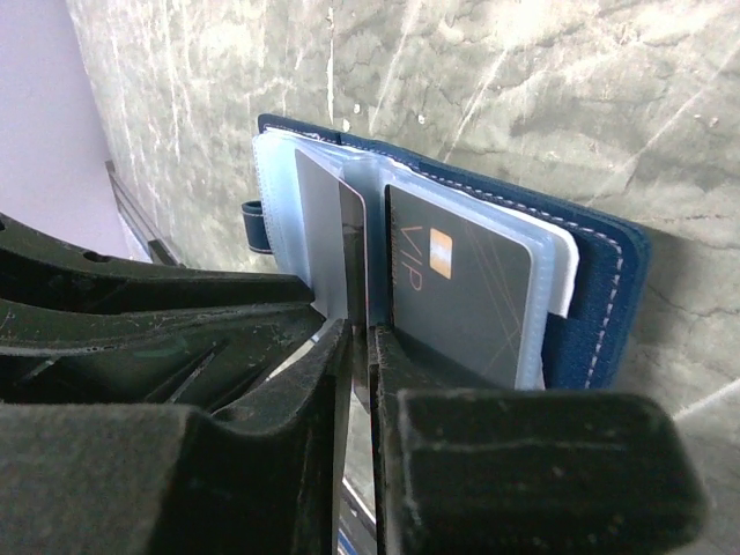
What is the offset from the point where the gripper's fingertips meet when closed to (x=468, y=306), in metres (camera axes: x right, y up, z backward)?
(0.024, 0.009, 0.042)

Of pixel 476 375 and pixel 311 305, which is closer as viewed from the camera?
pixel 476 375

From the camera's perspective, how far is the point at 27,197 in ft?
1.818

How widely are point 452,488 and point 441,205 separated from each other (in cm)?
8.2

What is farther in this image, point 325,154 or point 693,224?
point 325,154

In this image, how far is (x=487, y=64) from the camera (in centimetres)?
9.8

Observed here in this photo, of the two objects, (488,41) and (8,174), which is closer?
(488,41)

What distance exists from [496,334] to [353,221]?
55 mm

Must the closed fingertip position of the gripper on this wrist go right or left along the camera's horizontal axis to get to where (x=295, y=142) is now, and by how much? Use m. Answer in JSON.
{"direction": "left", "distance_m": 0.025}

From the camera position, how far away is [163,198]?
1.316ft

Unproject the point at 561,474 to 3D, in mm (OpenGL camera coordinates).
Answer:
(12, -13, -30)

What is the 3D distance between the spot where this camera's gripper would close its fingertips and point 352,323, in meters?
0.006

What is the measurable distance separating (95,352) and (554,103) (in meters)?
0.138

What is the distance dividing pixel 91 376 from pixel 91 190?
0.566 m

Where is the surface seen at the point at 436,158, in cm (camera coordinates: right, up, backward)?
(1.5, 3.0, -11.9)

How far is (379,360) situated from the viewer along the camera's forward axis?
106 mm

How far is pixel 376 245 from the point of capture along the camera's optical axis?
133 mm

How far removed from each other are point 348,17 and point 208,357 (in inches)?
4.54

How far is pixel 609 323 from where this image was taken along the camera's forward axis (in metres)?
0.083

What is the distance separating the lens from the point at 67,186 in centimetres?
57.7

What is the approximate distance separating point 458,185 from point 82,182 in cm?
63.5

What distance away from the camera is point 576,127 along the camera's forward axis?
0.087 metres

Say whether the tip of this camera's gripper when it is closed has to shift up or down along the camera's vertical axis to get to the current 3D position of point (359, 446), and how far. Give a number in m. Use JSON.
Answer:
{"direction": "down", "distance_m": 0.069}

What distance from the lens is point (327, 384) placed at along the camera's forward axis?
93 mm

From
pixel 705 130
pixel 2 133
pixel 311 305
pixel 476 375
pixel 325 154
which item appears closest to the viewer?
pixel 705 130

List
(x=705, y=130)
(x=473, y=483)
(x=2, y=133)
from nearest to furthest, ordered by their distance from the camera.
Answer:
(x=473, y=483) → (x=705, y=130) → (x=2, y=133)

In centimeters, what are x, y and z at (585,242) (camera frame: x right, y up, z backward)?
(3.8, 0.6, -8.2)
